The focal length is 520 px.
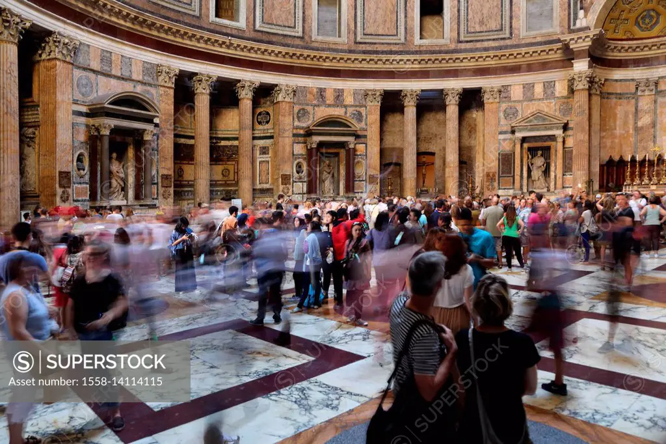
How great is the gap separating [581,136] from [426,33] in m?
9.74

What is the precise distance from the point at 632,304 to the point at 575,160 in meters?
16.6

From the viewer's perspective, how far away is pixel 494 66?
85.9 ft

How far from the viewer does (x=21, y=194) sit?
1767 centimetres

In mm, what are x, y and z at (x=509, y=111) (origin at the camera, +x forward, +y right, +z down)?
(26094, 8803, -5496)

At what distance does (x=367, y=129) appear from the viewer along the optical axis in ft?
88.0

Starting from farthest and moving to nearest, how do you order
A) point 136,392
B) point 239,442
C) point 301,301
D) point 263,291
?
point 301,301
point 263,291
point 136,392
point 239,442

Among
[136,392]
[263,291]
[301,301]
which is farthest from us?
[301,301]

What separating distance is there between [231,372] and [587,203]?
36.4ft

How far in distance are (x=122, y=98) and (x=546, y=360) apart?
17.6 meters

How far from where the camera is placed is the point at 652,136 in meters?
24.9

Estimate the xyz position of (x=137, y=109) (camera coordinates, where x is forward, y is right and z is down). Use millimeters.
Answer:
(19766, -7380, -4261)

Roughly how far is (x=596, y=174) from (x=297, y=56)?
15484 mm

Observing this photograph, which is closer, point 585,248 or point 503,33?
point 585,248

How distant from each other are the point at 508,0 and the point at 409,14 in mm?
4865

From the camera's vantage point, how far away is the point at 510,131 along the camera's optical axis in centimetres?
2606

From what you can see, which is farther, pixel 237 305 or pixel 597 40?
pixel 597 40

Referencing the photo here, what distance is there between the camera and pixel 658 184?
2048cm

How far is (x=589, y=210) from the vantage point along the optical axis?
13.8 meters

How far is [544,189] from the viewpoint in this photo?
83.0 feet

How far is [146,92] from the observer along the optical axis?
2136 cm

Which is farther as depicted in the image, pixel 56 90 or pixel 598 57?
pixel 598 57

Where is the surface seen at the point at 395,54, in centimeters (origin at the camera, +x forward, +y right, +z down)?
(2688, 319, -860)
